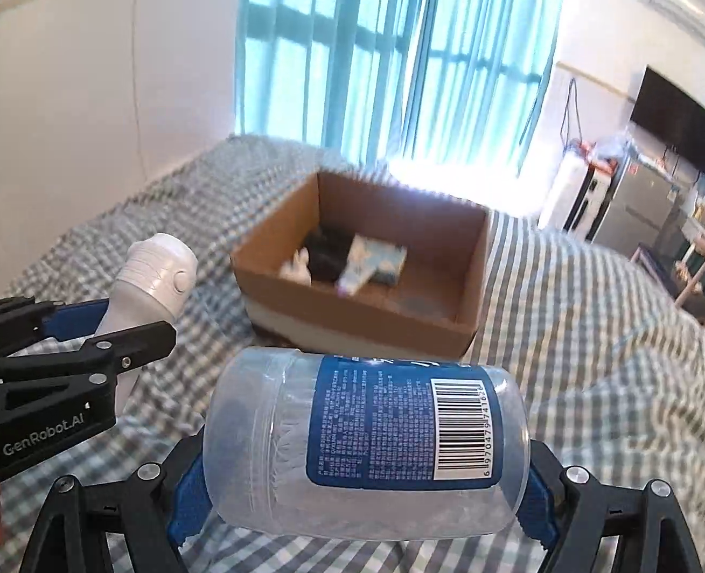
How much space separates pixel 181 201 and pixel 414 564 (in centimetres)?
59.7

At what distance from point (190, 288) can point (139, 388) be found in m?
0.172

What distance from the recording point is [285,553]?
0.519 feet

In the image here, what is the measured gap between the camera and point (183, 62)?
2.016ft

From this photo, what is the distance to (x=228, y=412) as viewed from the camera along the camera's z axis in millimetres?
80

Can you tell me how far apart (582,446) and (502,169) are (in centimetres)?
230.0

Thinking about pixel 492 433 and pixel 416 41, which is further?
pixel 416 41

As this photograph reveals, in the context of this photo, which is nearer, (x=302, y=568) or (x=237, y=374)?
(x=237, y=374)

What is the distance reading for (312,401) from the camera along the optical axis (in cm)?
8.2

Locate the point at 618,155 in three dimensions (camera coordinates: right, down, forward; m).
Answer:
(1.512, -0.804, 1.354)

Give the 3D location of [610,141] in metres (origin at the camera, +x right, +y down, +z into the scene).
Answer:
(1.573, -0.948, 1.452)

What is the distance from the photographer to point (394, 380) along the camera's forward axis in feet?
0.288

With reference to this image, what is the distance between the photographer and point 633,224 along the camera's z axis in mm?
1377

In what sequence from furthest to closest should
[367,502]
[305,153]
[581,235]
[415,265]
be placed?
[581,235], [305,153], [415,265], [367,502]

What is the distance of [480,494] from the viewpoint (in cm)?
6.9

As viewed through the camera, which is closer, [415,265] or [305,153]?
[415,265]

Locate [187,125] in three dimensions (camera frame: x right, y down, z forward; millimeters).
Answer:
(-439, -436, 733)

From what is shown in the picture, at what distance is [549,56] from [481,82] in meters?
0.533

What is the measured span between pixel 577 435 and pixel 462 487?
24.8cm

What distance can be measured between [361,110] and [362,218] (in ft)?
4.886

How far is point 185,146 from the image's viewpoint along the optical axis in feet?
2.484

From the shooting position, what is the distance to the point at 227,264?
41.7cm

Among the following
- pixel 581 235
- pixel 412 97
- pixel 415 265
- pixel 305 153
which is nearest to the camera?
pixel 415 265
